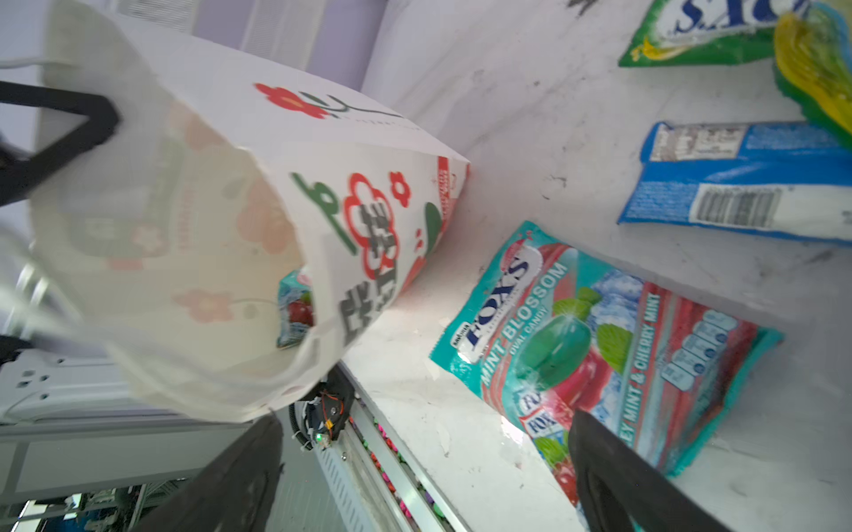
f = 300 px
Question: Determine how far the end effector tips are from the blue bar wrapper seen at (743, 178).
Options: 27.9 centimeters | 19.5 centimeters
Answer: 19.5 centimeters

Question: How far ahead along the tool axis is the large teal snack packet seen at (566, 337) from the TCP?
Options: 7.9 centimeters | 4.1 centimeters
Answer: 7.9 centimeters

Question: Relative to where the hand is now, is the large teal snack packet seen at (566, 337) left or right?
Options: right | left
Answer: right

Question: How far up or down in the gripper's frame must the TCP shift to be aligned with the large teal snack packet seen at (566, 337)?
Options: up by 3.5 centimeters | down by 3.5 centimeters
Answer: down by 3.5 centimeters

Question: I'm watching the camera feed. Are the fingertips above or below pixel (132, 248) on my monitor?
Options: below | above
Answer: below

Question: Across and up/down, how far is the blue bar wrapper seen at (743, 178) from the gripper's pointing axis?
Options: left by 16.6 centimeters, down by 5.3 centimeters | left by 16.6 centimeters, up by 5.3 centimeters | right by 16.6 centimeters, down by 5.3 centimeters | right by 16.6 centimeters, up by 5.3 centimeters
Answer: right by 16.6 centimeters, up by 5.3 centimeters

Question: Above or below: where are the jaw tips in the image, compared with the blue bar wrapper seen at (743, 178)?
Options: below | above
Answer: below

